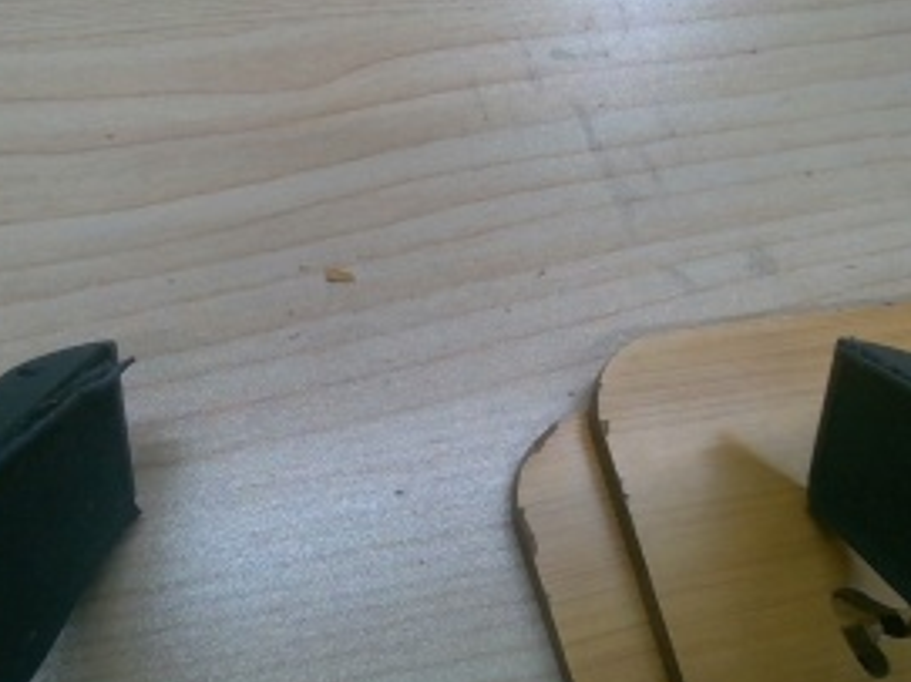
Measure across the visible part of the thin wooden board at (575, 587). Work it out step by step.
Actual size ≈ 1.3 cm
Endpoints: (538, 599), (631, 570)
Size in pixels = √((631 − 538)² + (599 − 570)²) = 97 px
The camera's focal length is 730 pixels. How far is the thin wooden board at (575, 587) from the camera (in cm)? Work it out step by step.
Distance from the camera = focal length × actual size / size in pixels = 730 × 1.3 / 97 = 9.8 cm
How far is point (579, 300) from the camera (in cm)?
11.9
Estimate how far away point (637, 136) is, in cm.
13.8
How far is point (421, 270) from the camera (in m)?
0.12
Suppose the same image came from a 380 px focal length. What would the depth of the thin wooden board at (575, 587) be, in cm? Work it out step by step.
Distance from the camera = focal length × actual size / size in pixels = 380 × 1.3 / 97 = 5.1 cm
